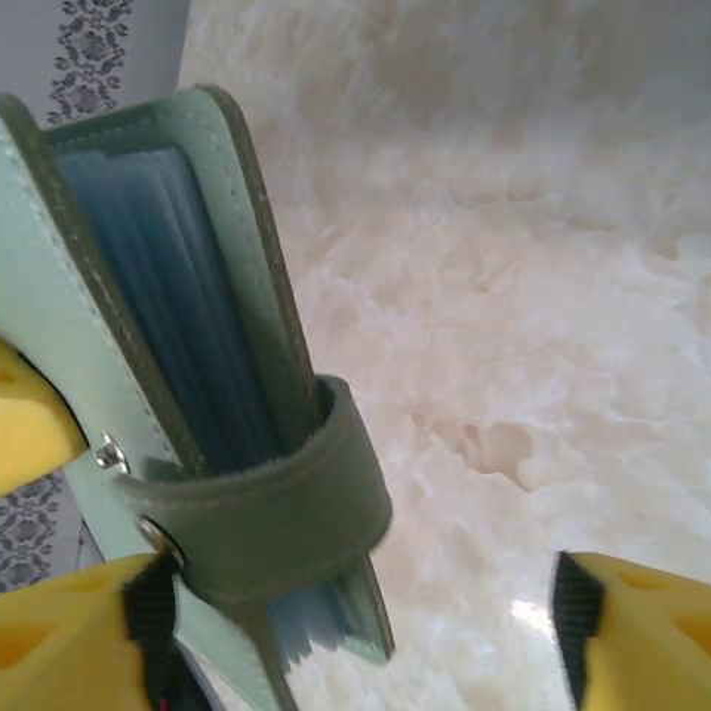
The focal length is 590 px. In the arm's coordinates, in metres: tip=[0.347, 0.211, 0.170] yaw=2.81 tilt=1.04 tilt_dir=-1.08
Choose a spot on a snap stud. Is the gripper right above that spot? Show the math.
Snap stud: pixel (157, 535)
Spot straight below the gripper: (365, 581)
Error right in the picture ≈ -0.009 m
Error up in the picture ≈ 0.008 m
Picture right, in the arm's axes = (cos(yaw), sin(yaw)) = (cos(2.81), sin(2.81)) = (-0.946, 0.326)
Picture up, in the arm's axes = (-sin(yaw), cos(yaw)) = (-0.326, -0.946)
Move = error right * picture right + error up * picture up = -0.009 * (-0.946, 0.326) + 0.008 * (-0.326, -0.946) = (0.006, -0.011) m
Target = tip + move = (0.347, 0.211) + (0.006, -0.011) = (0.353, 0.200) m
Length of the move = sqrt(0.006^2 + (-0.011)^2) = 0.013 m
Lined up (within 0.02 m)? 0.013 < 0.02, so yes
